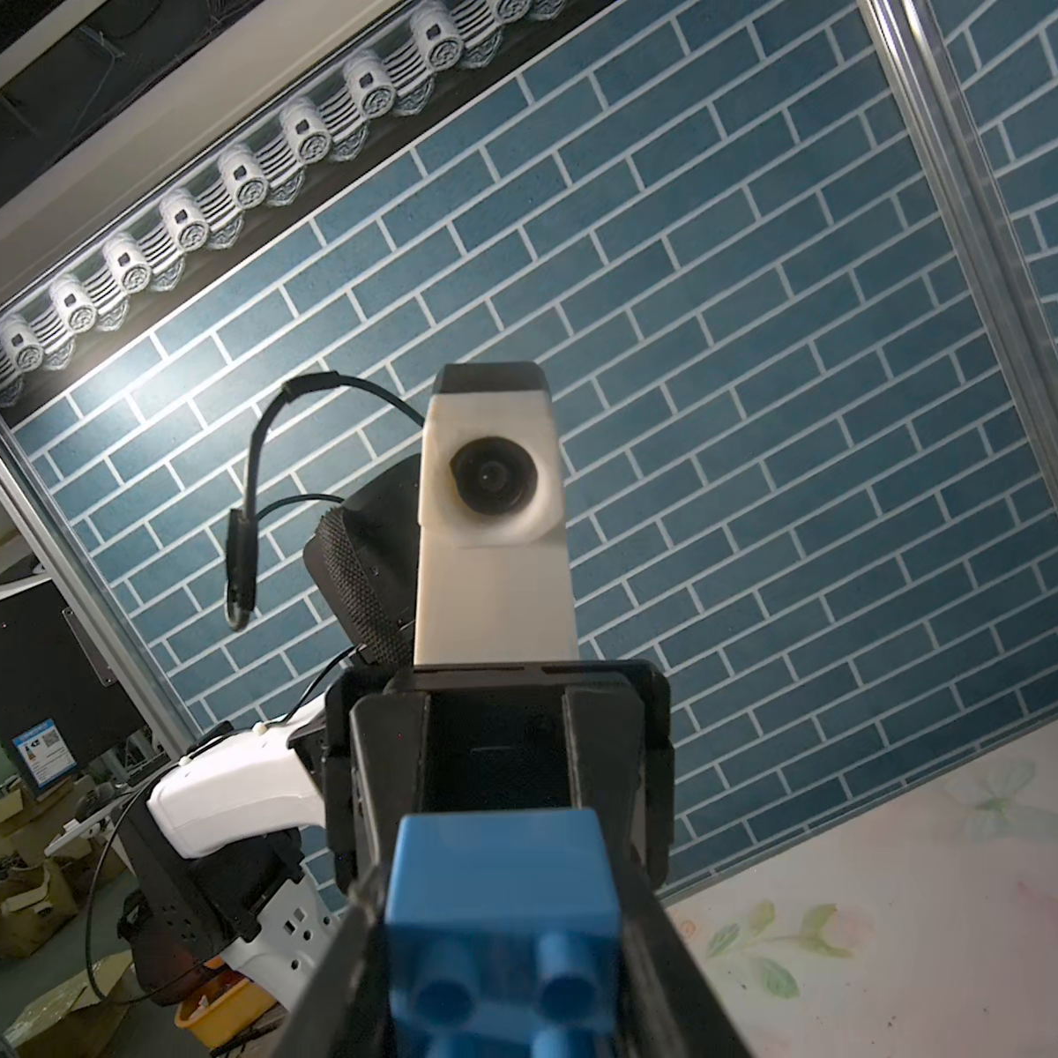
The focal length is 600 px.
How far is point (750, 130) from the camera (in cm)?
62.2
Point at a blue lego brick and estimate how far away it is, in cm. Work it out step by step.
Position in the image: (502, 920)
Opposite edges: (387, 938), (619, 931)
Size in the image = sqrt((619 - 387)**2 + (938 - 931)**2) = 232 px
Physical size ~ 3.0 cm
Distance from the camera = focal length * physical size / size in the image = 600 * 3.0 / 232 = 7.8 cm
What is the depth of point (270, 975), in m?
0.437
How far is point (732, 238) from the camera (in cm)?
64.1
